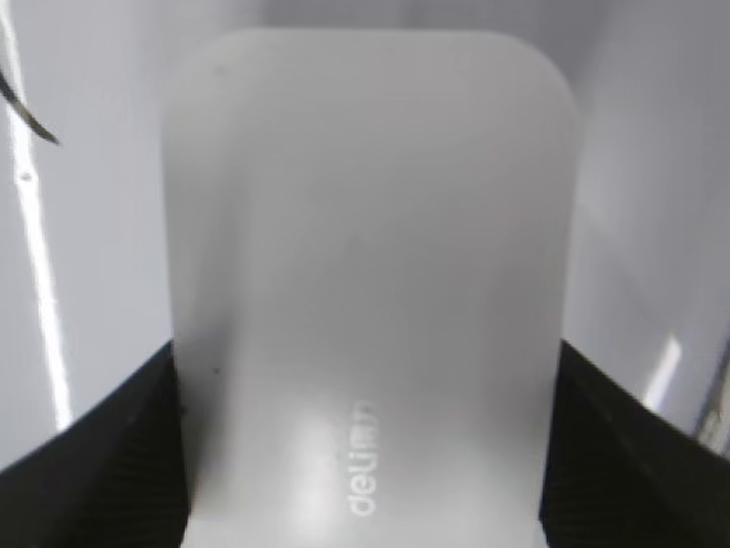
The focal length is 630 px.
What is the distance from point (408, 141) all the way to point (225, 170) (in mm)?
29

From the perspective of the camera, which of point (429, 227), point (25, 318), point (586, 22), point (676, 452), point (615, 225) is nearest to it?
point (676, 452)

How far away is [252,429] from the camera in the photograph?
11.0cm

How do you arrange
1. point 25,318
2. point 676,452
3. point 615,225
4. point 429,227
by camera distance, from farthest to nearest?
point 25,318
point 615,225
point 429,227
point 676,452

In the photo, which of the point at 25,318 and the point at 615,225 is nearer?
the point at 615,225

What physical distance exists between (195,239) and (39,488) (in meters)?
0.041

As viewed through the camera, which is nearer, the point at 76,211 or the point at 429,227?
the point at 429,227

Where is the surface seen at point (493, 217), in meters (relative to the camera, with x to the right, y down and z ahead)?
(0.021, -0.009, 0.100)

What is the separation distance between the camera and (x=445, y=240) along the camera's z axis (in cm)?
10.1

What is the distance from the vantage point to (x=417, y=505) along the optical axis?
0.377 ft

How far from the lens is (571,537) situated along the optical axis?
9.5cm

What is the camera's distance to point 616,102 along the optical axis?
16.1cm

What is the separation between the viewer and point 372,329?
0.342 feet

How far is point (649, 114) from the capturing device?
16.2 cm

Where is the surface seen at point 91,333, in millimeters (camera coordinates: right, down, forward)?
(-90, 19, 211)

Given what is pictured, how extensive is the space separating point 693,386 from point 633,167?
77 millimetres

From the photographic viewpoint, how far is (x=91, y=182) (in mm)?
186

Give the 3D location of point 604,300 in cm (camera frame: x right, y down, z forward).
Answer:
(7.1, 0.8, 18.8)

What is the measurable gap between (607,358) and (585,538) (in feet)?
0.390

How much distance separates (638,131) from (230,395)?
12.5 cm

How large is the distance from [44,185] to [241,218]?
4.65 inches

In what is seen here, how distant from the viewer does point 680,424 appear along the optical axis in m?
0.206

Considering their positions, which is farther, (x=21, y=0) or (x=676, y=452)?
(x=21, y=0)
